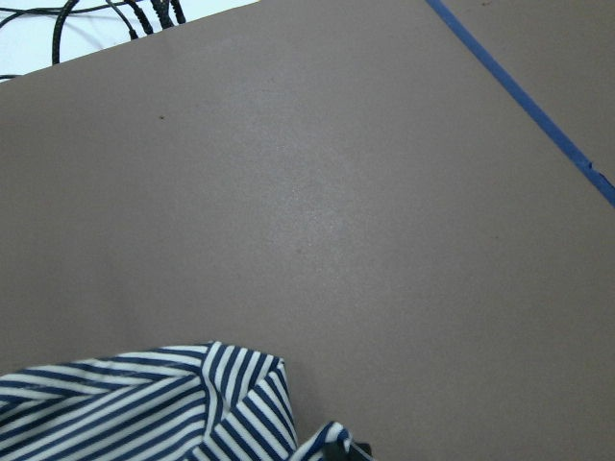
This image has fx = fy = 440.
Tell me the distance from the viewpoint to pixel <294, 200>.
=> It's 25 centimetres away.
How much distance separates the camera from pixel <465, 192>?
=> Pixel <465, 192> sits about 26 centimetres away.
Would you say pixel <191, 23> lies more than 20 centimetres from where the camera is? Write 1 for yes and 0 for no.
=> 1
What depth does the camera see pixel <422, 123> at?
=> Maybe 28 centimetres.
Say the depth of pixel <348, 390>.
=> Maybe 21 centimetres.
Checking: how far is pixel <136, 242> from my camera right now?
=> Roughly 24 centimetres from the viewpoint.
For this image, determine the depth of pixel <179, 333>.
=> The camera is 22 centimetres from pixel <179, 333>.
